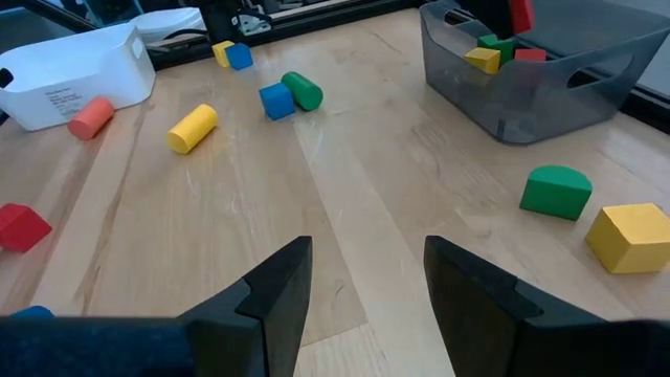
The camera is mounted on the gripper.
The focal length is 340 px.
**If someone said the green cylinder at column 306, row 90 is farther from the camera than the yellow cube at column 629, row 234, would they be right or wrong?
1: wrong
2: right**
2

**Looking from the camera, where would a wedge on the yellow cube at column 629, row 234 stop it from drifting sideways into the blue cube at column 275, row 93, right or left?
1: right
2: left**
2

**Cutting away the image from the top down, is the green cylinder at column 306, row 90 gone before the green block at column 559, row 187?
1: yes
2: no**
1

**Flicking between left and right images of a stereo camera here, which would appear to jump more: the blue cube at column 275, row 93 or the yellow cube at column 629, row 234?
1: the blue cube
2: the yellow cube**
2

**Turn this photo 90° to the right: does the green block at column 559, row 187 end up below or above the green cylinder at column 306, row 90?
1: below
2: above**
1

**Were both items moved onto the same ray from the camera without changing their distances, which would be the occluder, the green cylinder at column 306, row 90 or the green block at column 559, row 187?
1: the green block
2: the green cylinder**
1

